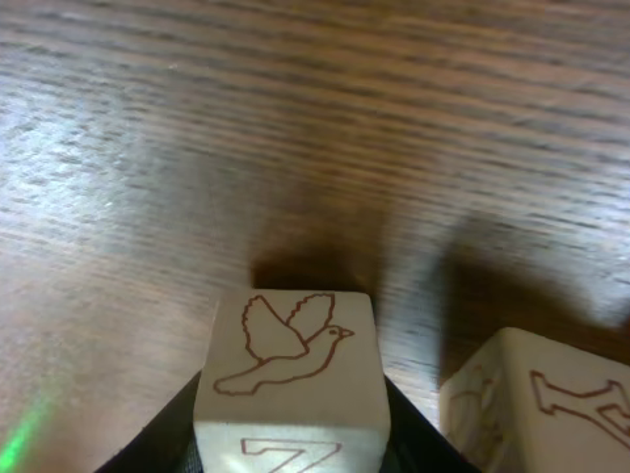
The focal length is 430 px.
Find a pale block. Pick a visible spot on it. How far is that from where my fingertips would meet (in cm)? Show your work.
Where the fingertips would meet: pixel (288, 391), depth ≈ 9.5 cm
Pale block: pixel (290, 407), depth ≈ 6.7 cm
Ahead = object depth - fingertip depth = 6.7 - 9.5 = -2.8 cm
Right of the fingertips ≈ 0.0 cm
Down from the fingertips ≈ -0.8 cm
Total distance = √(ahead² + right² + down²) = √((-2.8)² + 0.0² + (-0.8)²) = 2.9 cm
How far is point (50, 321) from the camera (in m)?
0.118
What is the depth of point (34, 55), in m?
0.069
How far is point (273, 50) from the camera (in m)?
0.061
